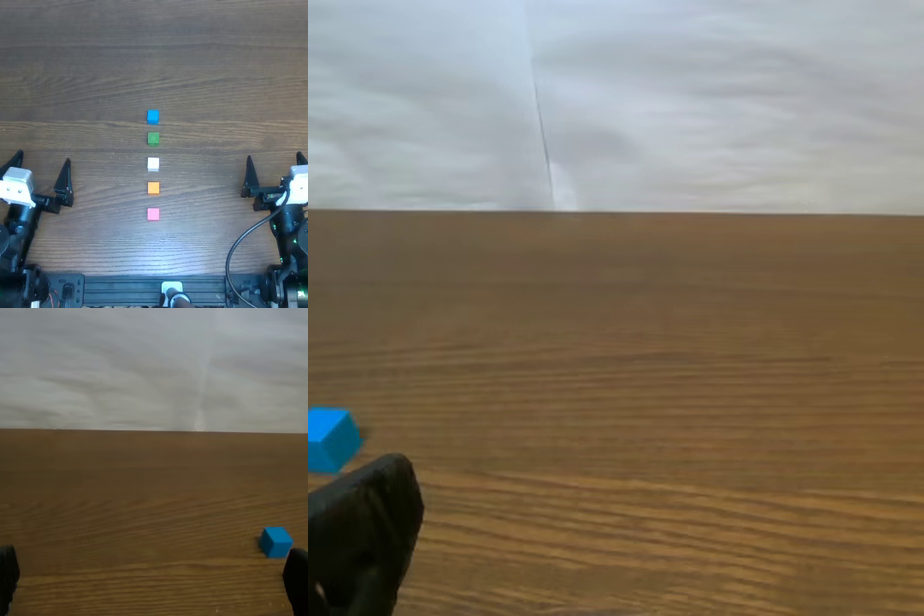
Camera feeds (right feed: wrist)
The blue cube at (320, 438) sits 32.0 cm from the camera.
Compared with the fingertips, the blue cube at (320, 438) sits off to the side by 21.3 cm to the left.
